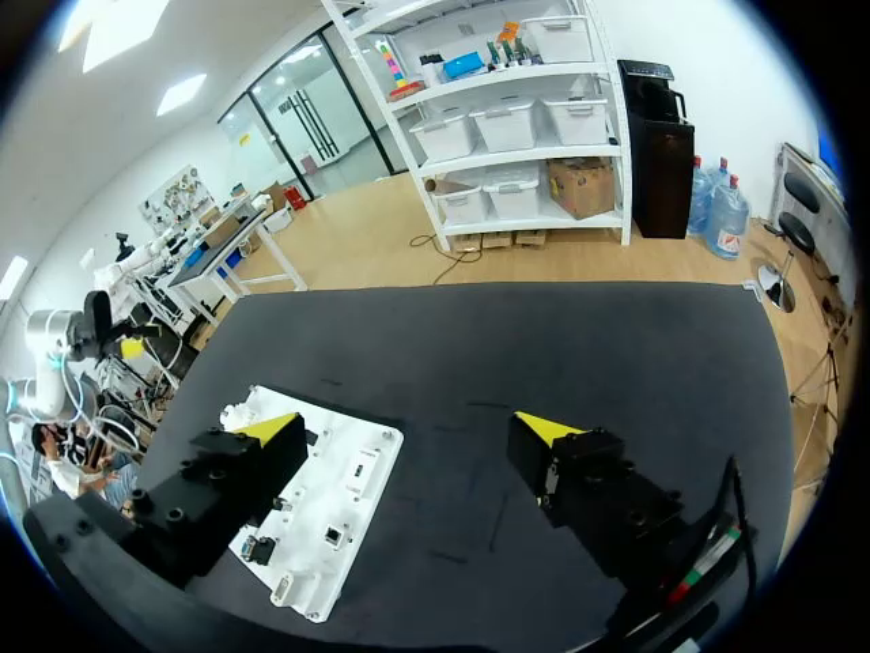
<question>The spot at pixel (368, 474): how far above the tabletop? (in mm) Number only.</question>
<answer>28</answer>
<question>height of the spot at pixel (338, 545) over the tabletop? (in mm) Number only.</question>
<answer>22</answer>
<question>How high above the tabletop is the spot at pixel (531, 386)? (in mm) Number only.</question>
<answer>0</answer>
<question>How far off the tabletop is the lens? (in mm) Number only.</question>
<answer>270</answer>
